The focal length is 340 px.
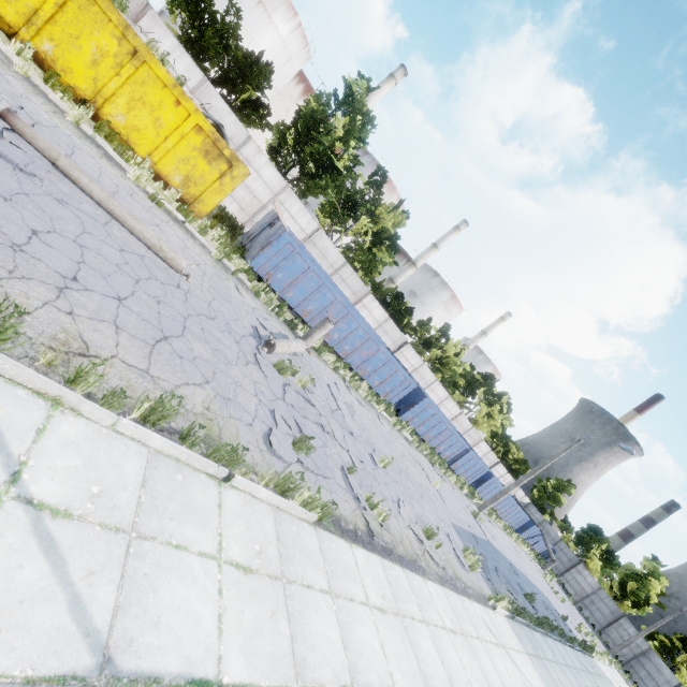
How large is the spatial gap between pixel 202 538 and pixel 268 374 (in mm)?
4836

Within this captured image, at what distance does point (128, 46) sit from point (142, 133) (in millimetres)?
2079

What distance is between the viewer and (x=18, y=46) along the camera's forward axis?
8508mm

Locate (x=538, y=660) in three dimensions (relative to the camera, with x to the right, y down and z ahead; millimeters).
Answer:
(6332, 10309, 11164)

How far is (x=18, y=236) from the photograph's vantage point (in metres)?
4.34

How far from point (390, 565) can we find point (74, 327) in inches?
267

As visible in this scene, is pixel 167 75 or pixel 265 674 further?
pixel 167 75

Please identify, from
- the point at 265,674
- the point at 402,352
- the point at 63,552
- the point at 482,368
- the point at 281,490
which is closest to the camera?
the point at 63,552

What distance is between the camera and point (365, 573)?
19.2 ft

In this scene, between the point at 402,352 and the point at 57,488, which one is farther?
the point at 402,352

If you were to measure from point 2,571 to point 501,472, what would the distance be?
48032mm

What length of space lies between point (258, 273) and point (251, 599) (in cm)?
1223

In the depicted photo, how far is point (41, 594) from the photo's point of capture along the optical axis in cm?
226

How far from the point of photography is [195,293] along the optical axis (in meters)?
7.91

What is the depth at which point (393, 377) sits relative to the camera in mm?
19406

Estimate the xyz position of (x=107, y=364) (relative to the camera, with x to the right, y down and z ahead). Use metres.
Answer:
(-2.84, 0.25, 4.14)

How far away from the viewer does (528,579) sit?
72.9ft

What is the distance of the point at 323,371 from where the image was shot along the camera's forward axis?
524 inches

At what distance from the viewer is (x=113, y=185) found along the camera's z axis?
8.16m

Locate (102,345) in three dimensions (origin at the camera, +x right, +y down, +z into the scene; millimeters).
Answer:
(-3004, 20, 4281)

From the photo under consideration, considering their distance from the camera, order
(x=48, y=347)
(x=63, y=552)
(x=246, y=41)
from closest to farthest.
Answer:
(x=63, y=552)
(x=48, y=347)
(x=246, y=41)

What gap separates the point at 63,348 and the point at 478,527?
2148 centimetres

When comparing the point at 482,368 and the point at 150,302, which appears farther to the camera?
the point at 482,368
